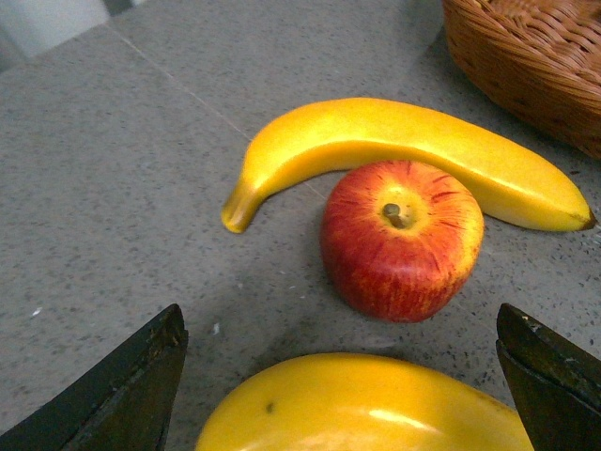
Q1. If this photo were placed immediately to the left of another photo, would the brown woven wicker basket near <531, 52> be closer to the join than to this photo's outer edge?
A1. yes

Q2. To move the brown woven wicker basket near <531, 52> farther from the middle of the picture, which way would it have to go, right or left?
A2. right

